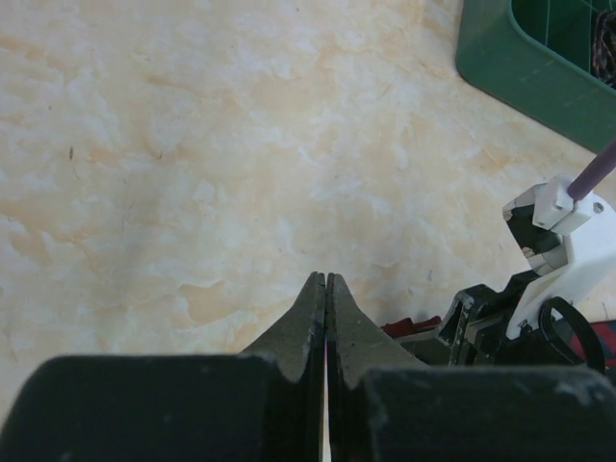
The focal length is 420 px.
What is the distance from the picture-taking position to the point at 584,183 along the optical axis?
16.9 centimetres

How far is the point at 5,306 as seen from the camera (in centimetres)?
25.1

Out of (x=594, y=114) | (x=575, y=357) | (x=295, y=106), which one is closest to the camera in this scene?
(x=575, y=357)

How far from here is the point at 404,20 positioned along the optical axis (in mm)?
417

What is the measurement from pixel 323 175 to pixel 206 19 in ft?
0.518

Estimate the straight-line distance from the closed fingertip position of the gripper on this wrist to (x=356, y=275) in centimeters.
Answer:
18.9

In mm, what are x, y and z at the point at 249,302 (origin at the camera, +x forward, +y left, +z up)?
(300, 42, -51)

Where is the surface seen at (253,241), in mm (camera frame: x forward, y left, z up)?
(312, 40, -7)

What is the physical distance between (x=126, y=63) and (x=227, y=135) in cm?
8.8

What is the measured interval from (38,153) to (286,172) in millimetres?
168

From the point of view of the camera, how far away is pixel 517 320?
0.197 metres

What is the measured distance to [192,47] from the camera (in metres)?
0.329

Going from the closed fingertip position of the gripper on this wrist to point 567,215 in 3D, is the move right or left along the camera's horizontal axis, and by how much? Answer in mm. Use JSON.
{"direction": "right", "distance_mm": 107}

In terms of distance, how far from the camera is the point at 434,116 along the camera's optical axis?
0.402 m

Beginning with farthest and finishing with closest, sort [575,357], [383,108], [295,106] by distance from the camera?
[383,108] > [295,106] > [575,357]

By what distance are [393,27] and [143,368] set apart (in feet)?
1.453

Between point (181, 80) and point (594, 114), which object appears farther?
point (594, 114)

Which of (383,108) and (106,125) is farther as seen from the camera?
(383,108)

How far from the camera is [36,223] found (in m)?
0.266

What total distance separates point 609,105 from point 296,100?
1.016 feet

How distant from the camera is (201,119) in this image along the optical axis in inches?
12.54

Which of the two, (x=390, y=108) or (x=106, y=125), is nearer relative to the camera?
(x=106, y=125)

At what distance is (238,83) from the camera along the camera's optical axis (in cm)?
33.6

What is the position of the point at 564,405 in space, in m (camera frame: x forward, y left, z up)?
(0.030, -0.019, -0.013)

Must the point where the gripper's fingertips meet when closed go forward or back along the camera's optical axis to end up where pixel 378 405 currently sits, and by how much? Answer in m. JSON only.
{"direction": "back", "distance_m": 0.116}

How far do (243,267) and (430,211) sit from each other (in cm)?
17.9

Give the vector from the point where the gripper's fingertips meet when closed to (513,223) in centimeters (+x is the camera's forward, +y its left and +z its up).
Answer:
(5.1, -9.5, 2.3)
